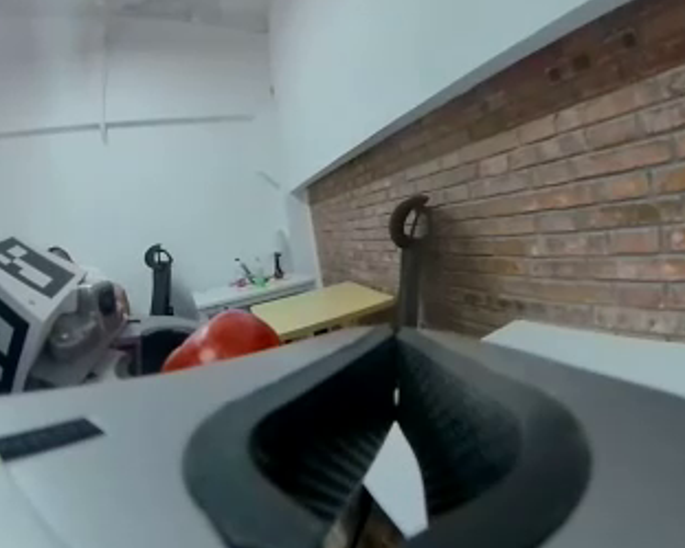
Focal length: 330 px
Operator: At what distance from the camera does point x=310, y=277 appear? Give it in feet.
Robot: ~7.9ft
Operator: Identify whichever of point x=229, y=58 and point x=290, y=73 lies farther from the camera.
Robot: point x=229, y=58
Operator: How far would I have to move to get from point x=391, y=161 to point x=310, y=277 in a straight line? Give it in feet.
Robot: ~4.2ft
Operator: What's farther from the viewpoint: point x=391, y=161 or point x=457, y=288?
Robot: point x=391, y=161
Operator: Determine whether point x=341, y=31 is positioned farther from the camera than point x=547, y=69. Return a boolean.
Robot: true
